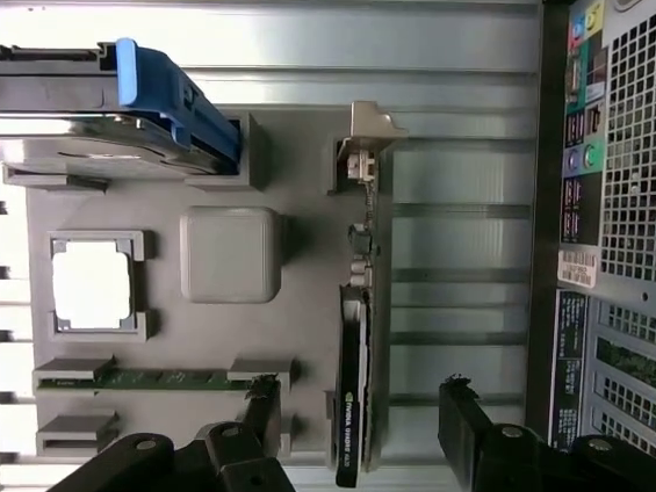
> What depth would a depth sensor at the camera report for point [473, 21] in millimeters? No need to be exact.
about 270 millimeters
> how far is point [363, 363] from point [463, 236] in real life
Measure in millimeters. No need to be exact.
about 118 millimeters
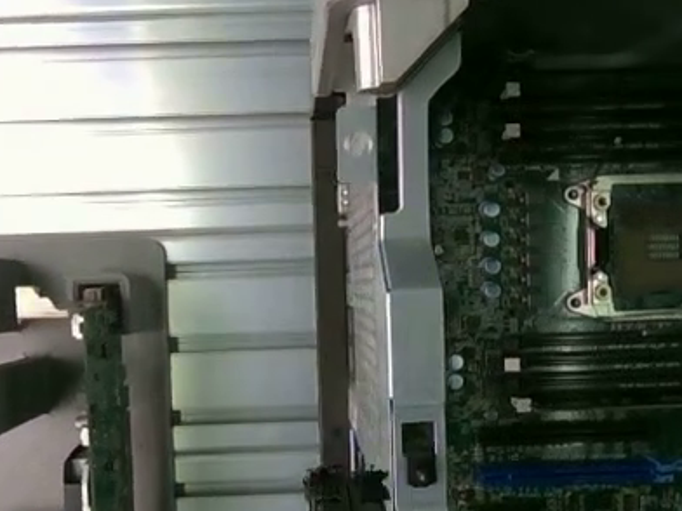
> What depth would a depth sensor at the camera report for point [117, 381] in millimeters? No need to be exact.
about 318 millimeters
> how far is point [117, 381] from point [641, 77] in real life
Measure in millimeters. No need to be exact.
about 304 millimeters
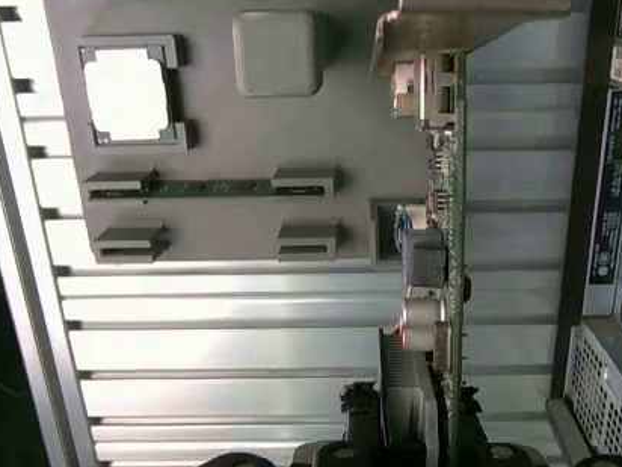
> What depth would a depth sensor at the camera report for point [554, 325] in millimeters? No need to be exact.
about 384 millimeters
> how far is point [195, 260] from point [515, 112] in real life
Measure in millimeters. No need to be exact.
about 220 millimeters
